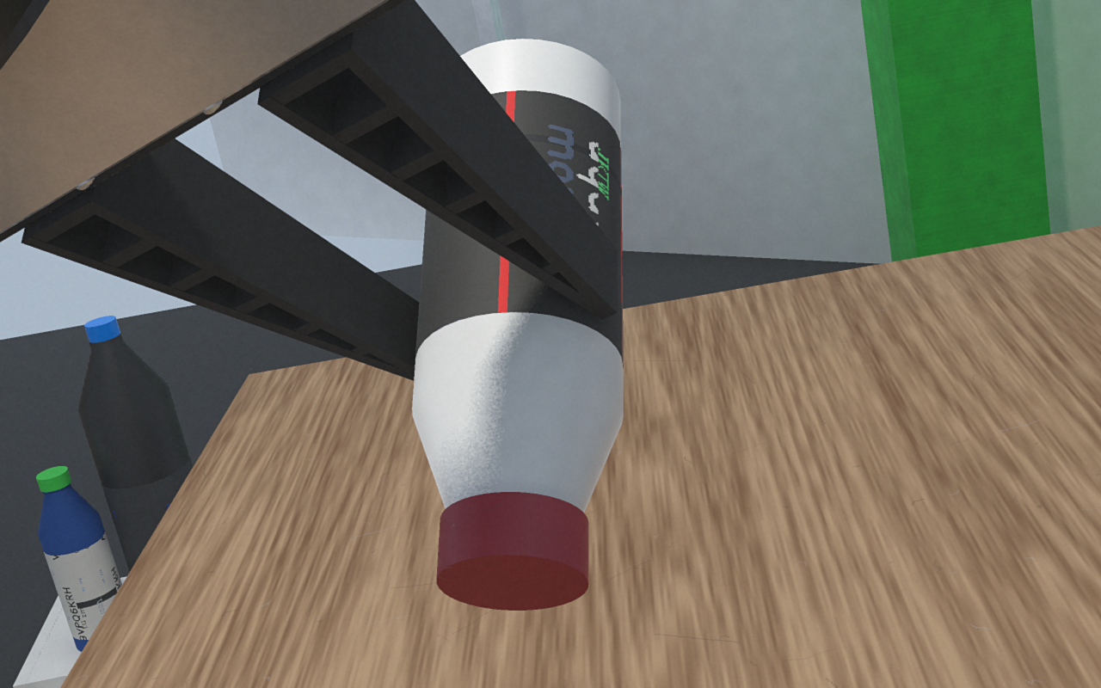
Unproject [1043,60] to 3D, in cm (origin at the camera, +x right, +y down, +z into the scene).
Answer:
(108.2, -62.1, 325.4)

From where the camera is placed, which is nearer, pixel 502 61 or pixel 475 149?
pixel 475 149

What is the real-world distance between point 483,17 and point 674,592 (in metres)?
2.54

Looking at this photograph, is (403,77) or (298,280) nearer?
(403,77)

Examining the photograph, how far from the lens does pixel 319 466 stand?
89.3 centimetres

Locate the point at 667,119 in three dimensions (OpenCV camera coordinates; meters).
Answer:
(0.316, -0.602, 3.990)

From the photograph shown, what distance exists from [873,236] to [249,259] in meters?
3.53

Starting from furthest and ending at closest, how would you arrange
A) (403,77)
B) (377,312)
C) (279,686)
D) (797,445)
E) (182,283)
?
(797,445), (279,686), (377,312), (182,283), (403,77)

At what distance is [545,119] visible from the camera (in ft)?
1.06

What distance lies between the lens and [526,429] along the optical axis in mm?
290

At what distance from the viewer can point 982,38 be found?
9.259ft

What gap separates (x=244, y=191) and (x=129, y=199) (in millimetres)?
30

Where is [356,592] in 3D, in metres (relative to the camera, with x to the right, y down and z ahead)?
(-0.095, 0.122, 0.729)

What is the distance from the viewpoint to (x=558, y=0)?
13.388 ft

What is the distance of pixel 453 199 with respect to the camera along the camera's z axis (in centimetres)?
26.9

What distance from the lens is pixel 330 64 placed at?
9.21 inches

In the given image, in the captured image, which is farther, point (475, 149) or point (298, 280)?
point (298, 280)

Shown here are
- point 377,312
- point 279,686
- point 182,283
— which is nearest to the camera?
point 182,283

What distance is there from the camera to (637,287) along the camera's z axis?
392.0 cm

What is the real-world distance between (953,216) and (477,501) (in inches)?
109.80

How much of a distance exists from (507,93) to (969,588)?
1.267 ft

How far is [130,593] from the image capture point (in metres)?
0.78

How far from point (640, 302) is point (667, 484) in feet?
9.95
